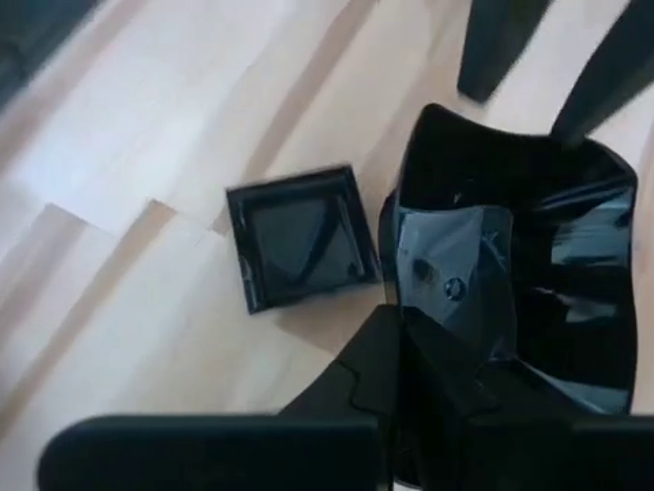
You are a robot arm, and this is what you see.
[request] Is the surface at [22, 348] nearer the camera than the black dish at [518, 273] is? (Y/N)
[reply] N
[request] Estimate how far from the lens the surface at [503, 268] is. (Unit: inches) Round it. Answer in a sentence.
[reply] In camera coordinates, the surface at [503, 268] has a depth of 5 in.
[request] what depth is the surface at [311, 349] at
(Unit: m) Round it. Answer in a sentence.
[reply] The depth of the surface at [311, 349] is 0.21 m.
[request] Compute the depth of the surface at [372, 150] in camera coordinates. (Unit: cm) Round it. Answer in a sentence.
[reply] The surface at [372, 150] has a depth from the camera of 24 cm.
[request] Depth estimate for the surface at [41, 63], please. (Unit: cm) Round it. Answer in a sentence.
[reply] In this image, the depth of the surface at [41, 63] is roughly 26 cm.
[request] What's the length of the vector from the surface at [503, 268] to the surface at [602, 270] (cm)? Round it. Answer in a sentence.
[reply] Going straight from the surface at [503, 268] to the surface at [602, 270] covers 3 cm.
